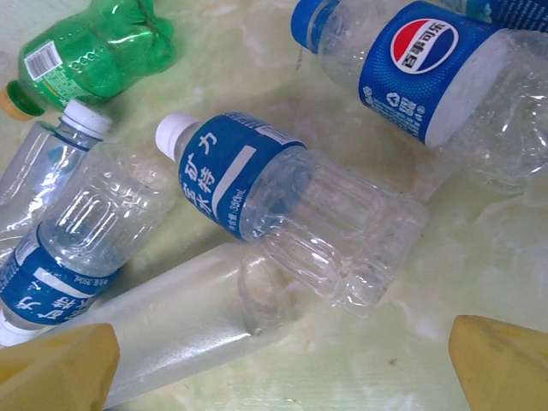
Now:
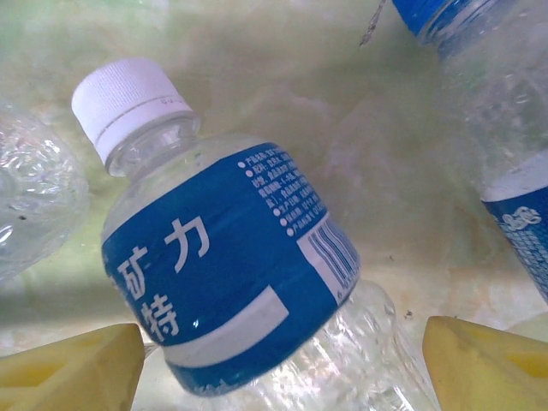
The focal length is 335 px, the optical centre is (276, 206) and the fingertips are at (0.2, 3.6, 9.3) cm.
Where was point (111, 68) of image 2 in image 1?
[168, 116]
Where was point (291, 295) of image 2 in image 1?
[255, 144]
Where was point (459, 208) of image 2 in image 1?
[377, 127]
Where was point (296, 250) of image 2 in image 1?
[255, 131]
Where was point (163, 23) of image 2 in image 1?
[201, 99]
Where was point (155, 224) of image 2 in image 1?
[194, 142]
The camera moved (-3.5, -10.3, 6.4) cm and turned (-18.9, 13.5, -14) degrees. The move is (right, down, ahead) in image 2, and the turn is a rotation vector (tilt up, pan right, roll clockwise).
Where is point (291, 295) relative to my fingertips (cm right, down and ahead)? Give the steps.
Match in image 1: (255, 144)
Lens distortion: small
With the camera's turn undone = (255, 144) rotated by (18.9, -13.5, 14) degrees = (199, -2)
Parallax in y = -2 - 295 = -297 px
Pixels from centre = -2 - 206 = -208 px
Depth = (focal length * move down - pixels from centre * move ahead) / parallax = (335 * (-10.3) - (-208) * 6.4) / (-297) = (-3450.5 - (-1331.2)) / (-297) = -2119.3 / (-297) = 7.1 cm
Right of the camera = (x - centre x) * depth / focal length = (291 - 276) * 7.1 / 335 = 0.3 cm
Down from the camera = (y - centre y) * depth / focal length = (295 - 206) * 7.1 / 335 = 1.9 cm
From the fingertips = (right, down, depth) - fingertips = (0.3, 1.9, 7.1) - (0.2, 3.6, 9.3) = (0.1, -1.7, -2.2) cm
Would the fingertips close on that exact spot? no
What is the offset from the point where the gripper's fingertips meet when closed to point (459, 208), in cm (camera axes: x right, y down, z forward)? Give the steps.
Match in image 1: (377, 127)
Lens distortion: small
With the camera's turn undone = (377, 127) rotated by (18.9, -13.5, 14) degrees = (334, 25)
Parallax in y = 25 - 208 = -183 px
Pixels from centre = 25 - 206 = -181 px
Depth = (focal length * move down - pixels from centre * move ahead) / parallax = (335 * (-10.3) - (-181) * 6.4) / (-183) = (-3450.5 - (-1158.4)) / (-183) = -2292.1 / (-183) = 12.5 cm
Right of the camera = (x - centre x) * depth / focal length = (459 - 276) * 12.5 / 335 = 6.8 cm
Down from the camera = (y - centre y) * depth / focal length = (208 - 206) * 12.5 / 335 = 0.1 cm
From the fingertips = (right, down, depth) - fingertips = (6.8, 0.1, 12.5) - (0.2, 3.6, 9.3) = (6.6, -3.5, 3.2) cm
Would the fingertips close on that exact spot? no
